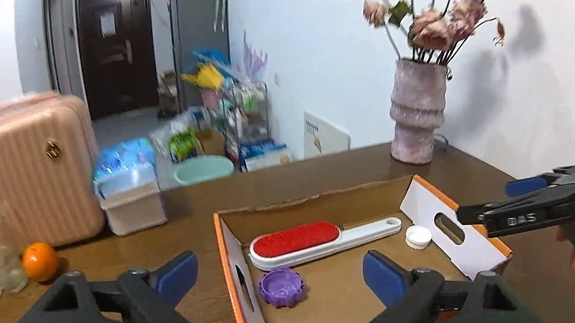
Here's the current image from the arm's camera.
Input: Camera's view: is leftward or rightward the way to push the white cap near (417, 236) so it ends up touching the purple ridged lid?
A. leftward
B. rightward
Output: A
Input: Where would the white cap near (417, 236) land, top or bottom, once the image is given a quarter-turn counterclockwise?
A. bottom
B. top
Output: B
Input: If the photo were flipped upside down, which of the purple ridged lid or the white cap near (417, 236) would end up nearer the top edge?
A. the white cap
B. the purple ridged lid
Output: B
